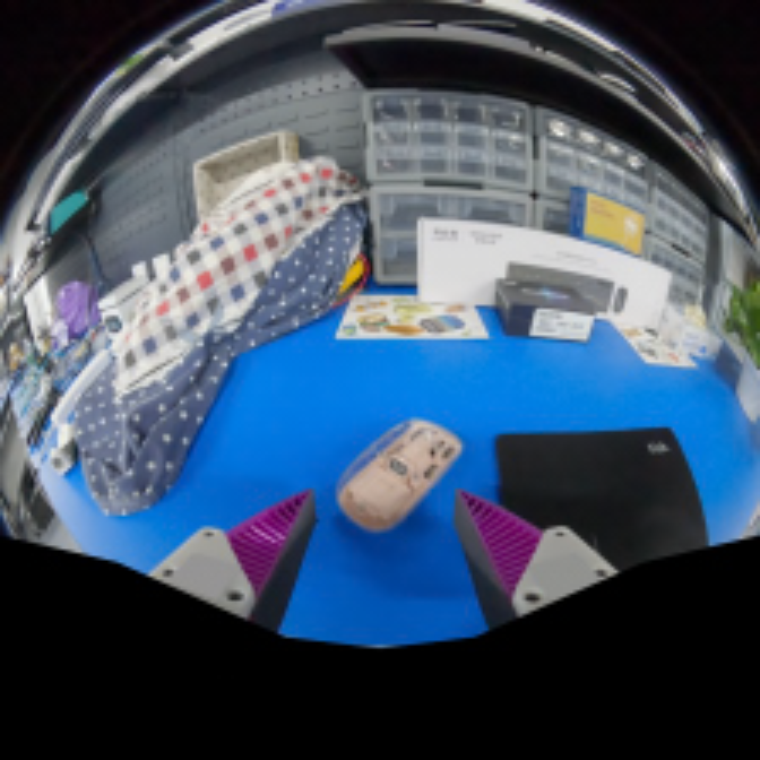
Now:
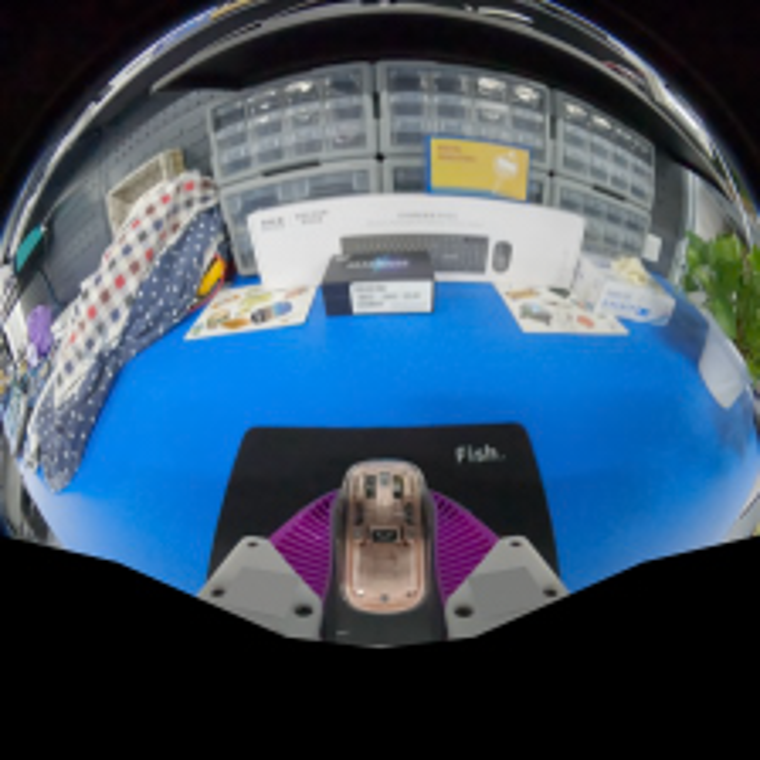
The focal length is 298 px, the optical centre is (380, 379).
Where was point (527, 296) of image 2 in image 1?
[636, 335]
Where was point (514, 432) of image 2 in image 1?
[668, 434]
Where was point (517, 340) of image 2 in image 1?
[643, 369]
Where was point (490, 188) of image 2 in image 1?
[620, 242]
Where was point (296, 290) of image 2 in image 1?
[455, 306]
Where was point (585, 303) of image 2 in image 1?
[669, 342]
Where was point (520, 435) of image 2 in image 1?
[671, 436]
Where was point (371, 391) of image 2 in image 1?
[582, 404]
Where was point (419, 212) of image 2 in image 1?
[572, 253]
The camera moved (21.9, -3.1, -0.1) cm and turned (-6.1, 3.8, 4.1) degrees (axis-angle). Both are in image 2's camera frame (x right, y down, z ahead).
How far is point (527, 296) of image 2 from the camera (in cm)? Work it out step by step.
In image 1: (636, 335)
Lens distortion: too large to triangulate
Depth by eye ≈ 41.8 cm
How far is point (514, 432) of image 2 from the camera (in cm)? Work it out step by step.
In image 1: (668, 434)
Lens distortion: too large to triangulate
Depth by eye ≈ 24.4 cm
